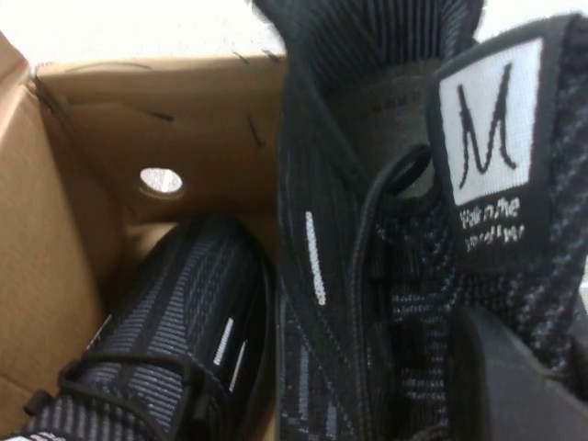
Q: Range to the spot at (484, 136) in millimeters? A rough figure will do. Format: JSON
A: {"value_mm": 110}
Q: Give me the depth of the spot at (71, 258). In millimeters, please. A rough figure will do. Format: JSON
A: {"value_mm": 280}
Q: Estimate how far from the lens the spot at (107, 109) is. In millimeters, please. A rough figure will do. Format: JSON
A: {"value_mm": 268}
